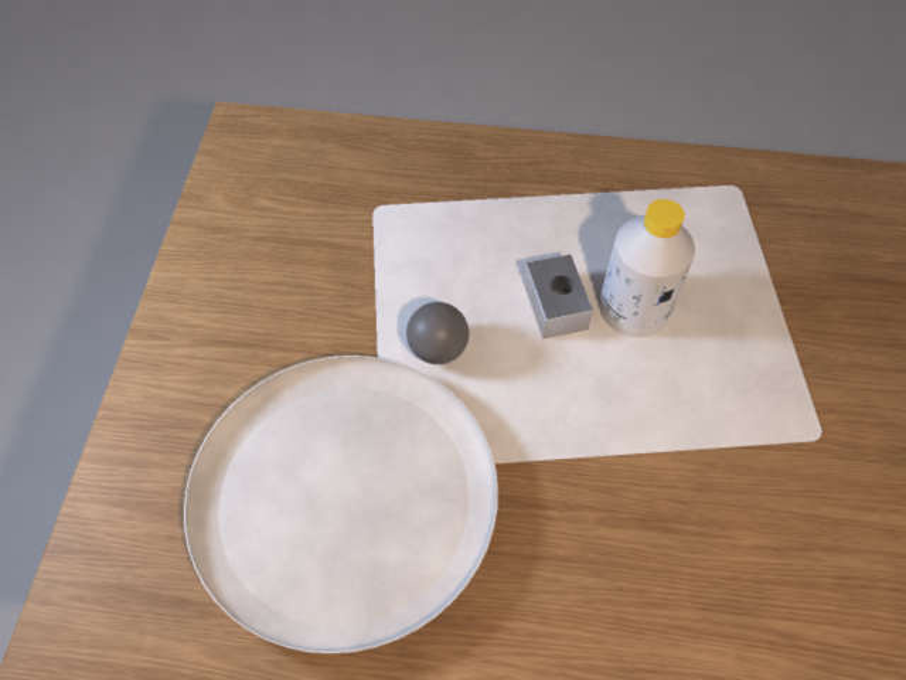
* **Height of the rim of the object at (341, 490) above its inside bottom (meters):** 0.016 metres
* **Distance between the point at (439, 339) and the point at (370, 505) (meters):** 0.147 metres
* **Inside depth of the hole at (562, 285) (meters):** 0.025 metres
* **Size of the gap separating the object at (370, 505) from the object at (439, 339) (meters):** 0.010 metres
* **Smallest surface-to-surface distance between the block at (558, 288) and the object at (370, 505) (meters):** 0.105 metres
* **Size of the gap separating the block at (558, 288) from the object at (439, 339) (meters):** 0.067 metres
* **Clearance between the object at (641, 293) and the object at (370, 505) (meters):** 0.162 metres
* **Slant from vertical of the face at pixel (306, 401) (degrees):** 88 deg
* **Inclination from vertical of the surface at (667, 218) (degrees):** 90 deg
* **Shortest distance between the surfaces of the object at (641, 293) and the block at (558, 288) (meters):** 0.017 metres
